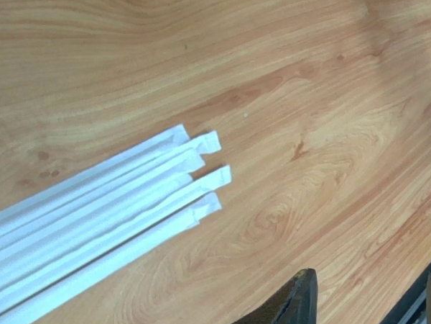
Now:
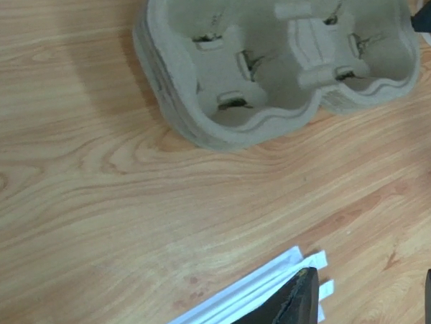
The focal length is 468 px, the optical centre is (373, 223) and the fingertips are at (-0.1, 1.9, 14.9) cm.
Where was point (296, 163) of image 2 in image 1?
[173, 25]
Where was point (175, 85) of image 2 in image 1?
out of view
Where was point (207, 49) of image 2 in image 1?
out of view
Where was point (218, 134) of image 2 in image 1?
out of view
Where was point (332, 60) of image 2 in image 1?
out of view
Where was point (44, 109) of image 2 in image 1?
out of view
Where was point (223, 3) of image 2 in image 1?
out of view
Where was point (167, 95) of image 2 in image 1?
out of view
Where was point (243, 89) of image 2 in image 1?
out of view
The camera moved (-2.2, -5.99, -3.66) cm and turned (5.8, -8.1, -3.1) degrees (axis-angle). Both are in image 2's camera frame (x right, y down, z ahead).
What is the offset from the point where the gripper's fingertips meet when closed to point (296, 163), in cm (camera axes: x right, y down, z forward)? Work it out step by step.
Same point in image 1: (173, 25)
Lens distortion: small
Without the rotation = (173, 25) rotated by (-5.8, 8.1, 3.1) degrees = (262, 78)
Disparity in y = 78 − 163 = -85 px
Pixels from centre = 78 − 223 = -145 px
Depth = (focal length × move down − pixels from centre × move ahead) / disparity = (468 × (-5.99) − (-145) × (-3.66)) / (-85) = (-2803.32 − 530.7) / (-85) = -3334.02 / (-85) = 39.2 cm
Right of the camera = (x − centre x) × depth / focal length = (296 − 373) × 39.2 / 468 = -6.4 cm
Down from the camera = (y − centre y) × depth / focal length = (163 − 223) × 39.2 / 468 = -5.0 cm
From the fingertips = (right, down, depth) − fingertips = (-6.4, -5.0, 39.2) − (-0.1, 1.9, 14.9) = (-6.3, -6.9, 24.3) cm
Would closing now pinch that exact spot? no
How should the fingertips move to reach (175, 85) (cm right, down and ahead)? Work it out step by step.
Same point in image 1: out of view, so can't triangulate
Depth ≈ 25.5 cm
Right of the camera = (x − centre x) × depth / focal length = (175 − 373) × 25.5 / 468 = -10.8 cm
Down from the camera = (y − centre y) × depth / focal length = (85 − 223) × 25.5 / 468 = -7.5 cm
From the fingertips = (right, down, depth) − fingertips = (-10.8, -7.5, 25.5) − (-0.1, 1.9, 14.9) = (-10.7, -9.4, 10.6) cm
Would closing now pinch that exact spot? no
